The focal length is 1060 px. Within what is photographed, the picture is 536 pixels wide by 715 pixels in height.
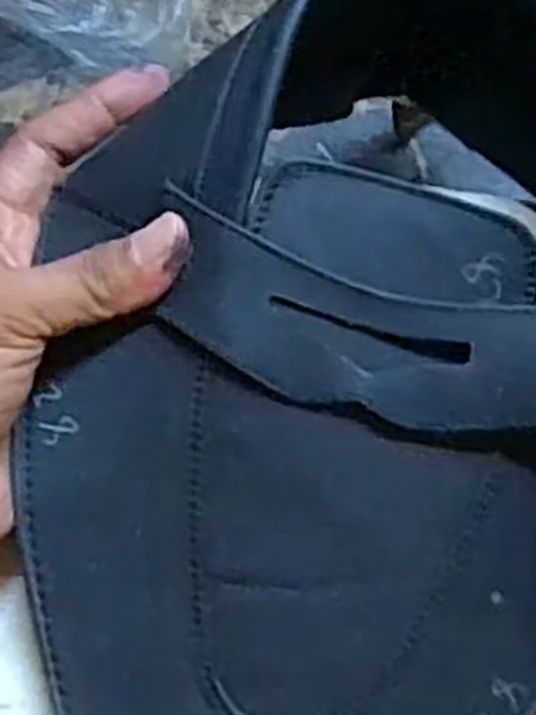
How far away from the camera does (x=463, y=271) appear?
298 millimetres

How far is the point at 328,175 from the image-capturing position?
0.30 meters

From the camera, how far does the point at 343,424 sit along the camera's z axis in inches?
11.87

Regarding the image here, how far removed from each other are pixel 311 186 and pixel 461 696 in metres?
0.15

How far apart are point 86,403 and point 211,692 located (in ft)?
0.28

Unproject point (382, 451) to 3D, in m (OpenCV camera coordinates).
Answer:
(0.032, 0.025, 0.303)

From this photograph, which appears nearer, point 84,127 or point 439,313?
point 439,313

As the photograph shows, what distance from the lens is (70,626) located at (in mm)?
309

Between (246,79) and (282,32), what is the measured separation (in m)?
0.02

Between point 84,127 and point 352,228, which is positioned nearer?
point 352,228

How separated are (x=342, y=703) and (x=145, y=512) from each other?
0.07 meters

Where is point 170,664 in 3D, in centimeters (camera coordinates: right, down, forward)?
(-2.6, 8.1, 30.9)

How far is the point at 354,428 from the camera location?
11.87 inches

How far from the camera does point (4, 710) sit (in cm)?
31.7

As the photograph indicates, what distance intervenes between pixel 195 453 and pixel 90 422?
32 mm

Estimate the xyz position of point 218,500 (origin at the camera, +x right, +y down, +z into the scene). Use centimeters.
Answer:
(-1.3, 3.8, 30.6)

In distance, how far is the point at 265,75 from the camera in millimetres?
294

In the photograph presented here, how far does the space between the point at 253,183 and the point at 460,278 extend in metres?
0.07

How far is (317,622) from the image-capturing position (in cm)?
30.8

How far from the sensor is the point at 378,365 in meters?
0.30
